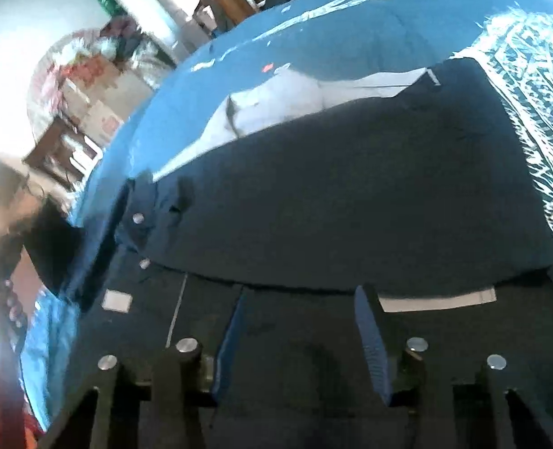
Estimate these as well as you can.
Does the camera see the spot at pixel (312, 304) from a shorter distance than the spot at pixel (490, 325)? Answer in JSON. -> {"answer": false}
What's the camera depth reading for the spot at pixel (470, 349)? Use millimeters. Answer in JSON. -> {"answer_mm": 108}
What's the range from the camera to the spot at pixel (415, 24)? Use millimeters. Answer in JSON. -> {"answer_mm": 310}
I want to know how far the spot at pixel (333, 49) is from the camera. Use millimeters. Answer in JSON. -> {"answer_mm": 384}
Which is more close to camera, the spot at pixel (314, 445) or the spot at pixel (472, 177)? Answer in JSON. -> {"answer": "spot at pixel (314, 445)"}
